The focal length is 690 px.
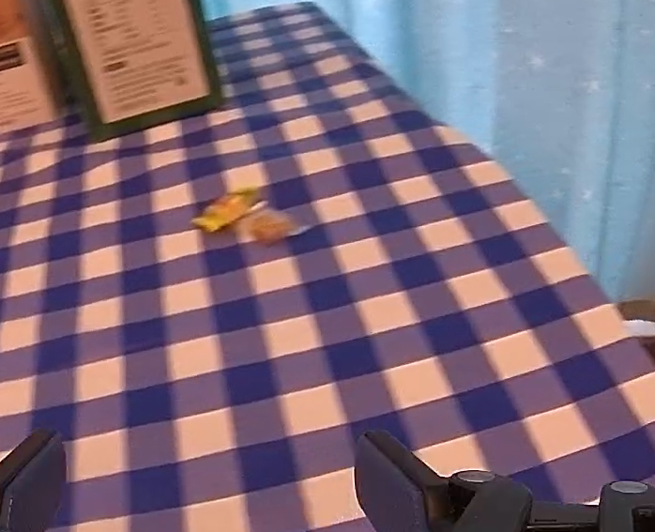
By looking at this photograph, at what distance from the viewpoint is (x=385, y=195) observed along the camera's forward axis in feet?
1.617

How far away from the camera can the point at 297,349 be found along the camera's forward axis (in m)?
0.389

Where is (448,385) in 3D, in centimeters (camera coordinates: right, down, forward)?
(6.3, 6.1, 35.8)

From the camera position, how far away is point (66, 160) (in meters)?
0.575

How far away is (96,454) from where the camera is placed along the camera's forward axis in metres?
0.342

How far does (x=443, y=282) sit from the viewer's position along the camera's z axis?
41.8 cm

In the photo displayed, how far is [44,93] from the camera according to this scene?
633mm

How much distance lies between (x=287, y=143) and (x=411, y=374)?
252 mm

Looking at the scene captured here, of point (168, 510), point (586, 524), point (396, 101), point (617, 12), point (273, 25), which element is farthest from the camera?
point (617, 12)

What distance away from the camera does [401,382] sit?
1.192 ft

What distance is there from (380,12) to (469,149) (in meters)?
0.457

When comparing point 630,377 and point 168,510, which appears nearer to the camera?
point 168,510

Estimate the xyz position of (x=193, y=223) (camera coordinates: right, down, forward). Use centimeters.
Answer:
(-9.4, -3.0, 48.8)

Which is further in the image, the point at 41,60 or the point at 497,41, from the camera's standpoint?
the point at 497,41

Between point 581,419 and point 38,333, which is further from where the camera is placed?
point 38,333

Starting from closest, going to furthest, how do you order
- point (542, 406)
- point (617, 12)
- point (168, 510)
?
1. point (168, 510)
2. point (542, 406)
3. point (617, 12)

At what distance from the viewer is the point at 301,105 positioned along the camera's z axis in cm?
60.4

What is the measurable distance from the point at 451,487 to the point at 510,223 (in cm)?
37.8

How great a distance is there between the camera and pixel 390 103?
0.580 m

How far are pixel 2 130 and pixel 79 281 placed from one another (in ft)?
0.940

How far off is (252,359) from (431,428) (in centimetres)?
10.8

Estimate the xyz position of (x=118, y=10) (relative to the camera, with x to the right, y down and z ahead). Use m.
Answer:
(-0.167, -0.213, 0.535)

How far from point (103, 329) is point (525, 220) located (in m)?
0.280
